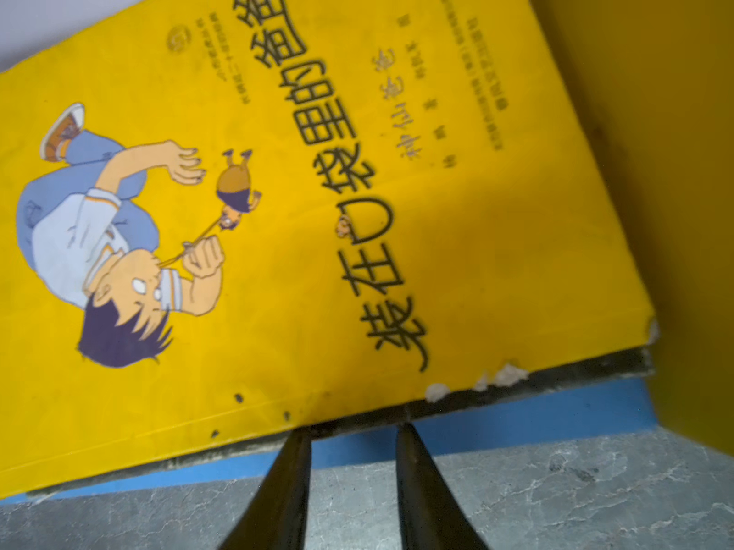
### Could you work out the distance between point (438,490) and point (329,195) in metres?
0.073

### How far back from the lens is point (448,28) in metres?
0.089

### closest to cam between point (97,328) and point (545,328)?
point (545,328)

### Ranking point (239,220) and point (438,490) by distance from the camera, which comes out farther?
point (239,220)

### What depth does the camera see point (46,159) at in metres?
0.113

